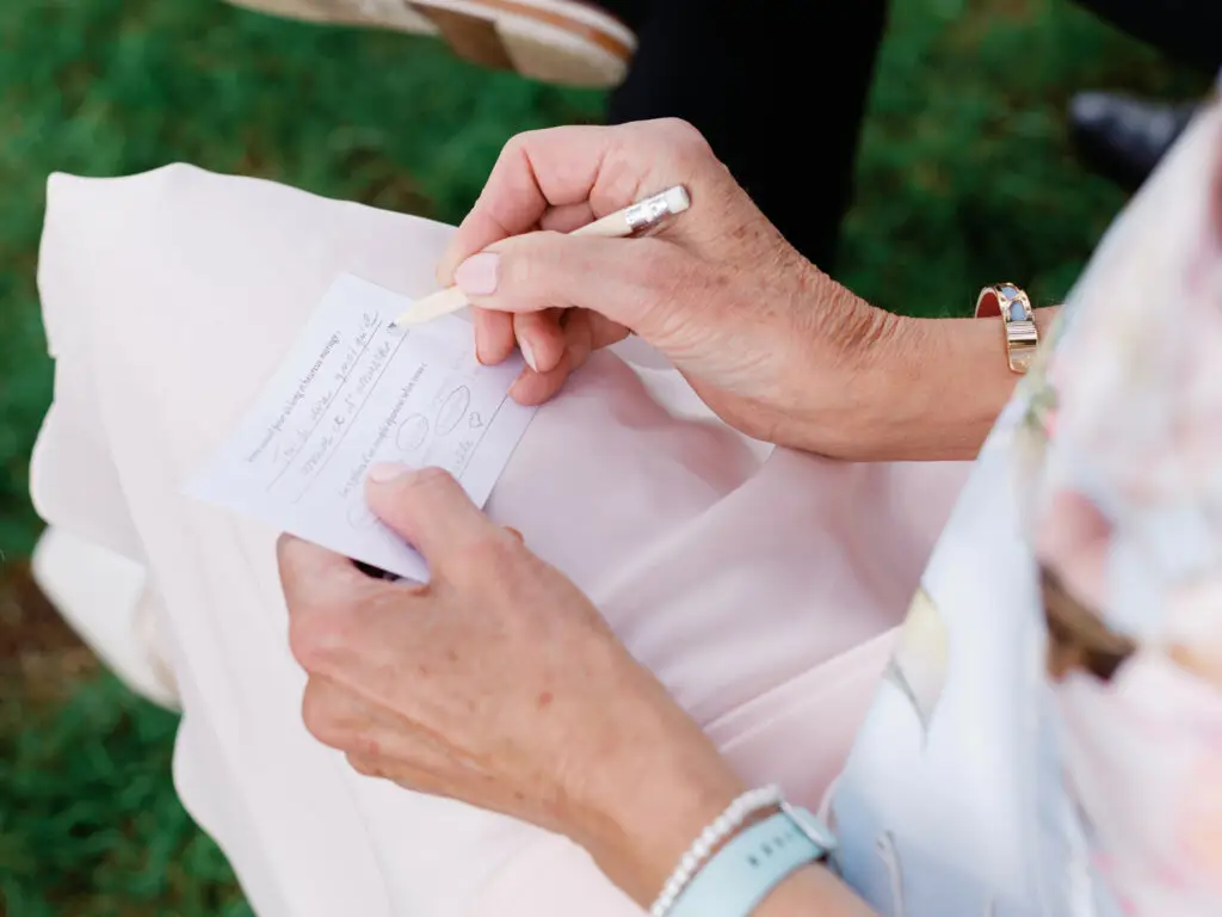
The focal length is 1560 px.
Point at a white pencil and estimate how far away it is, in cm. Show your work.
Pixel: (600, 226)
Edge pixels: (390, 324), (685, 195)
Size in pixels = √((685 - 390)² + (324 - 195)²) = 322 px
Real size ≈ 9.8 cm
Depth = focal length × real size / size in pixels = 1560 × 9.8 / 322 = 47.5 cm
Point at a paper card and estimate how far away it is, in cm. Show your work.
Pixel: (364, 424)
Edge pixels: (213, 503), (516, 356)
Size in pixels = √((516 - 213)² + (503 - 356)²) = 337 px
Real size ≈ 10.1 cm
Depth = focal length × real size / size in pixels = 1560 × 10.1 / 337 = 46.8 cm
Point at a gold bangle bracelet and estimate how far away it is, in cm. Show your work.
Pixel: (1012, 321)
Edge pixels: (995, 284), (1029, 365)
Size in pixels = √((1029 - 995)² + (365 - 284)²) = 88 px
Real size ≈ 2.8 cm
Depth = focal length × real size / size in pixels = 1560 × 2.8 / 88 = 49.6 cm
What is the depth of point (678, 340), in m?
0.470
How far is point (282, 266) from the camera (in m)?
0.480
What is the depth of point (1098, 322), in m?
0.309
